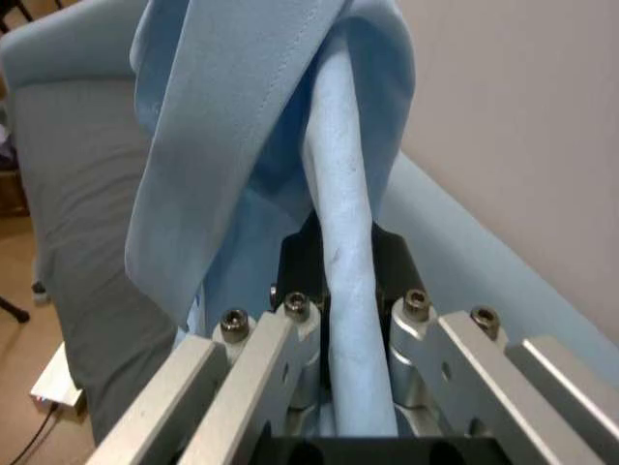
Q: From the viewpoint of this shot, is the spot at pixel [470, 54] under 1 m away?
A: Yes.
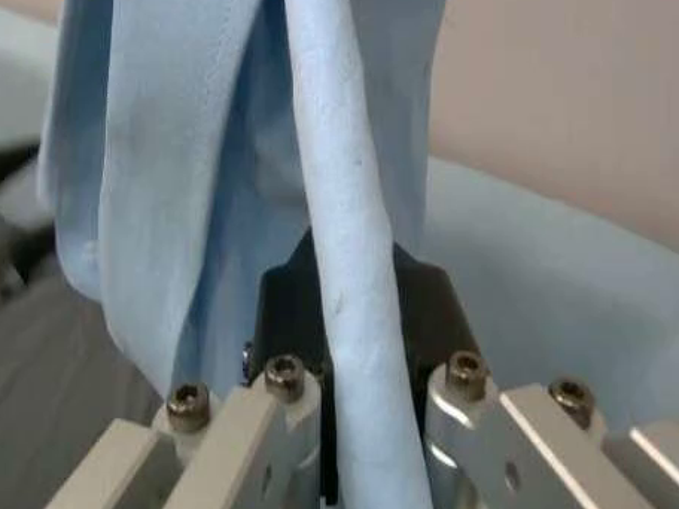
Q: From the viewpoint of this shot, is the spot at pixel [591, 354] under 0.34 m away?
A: No.
